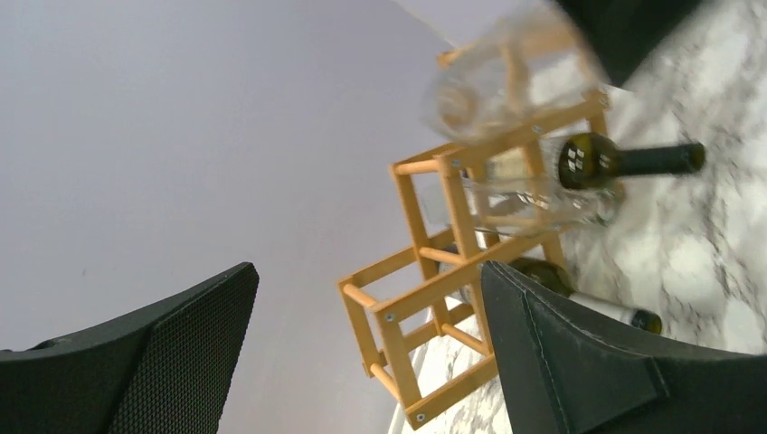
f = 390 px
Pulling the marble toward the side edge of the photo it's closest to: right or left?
Right.
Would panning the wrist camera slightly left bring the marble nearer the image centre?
No.
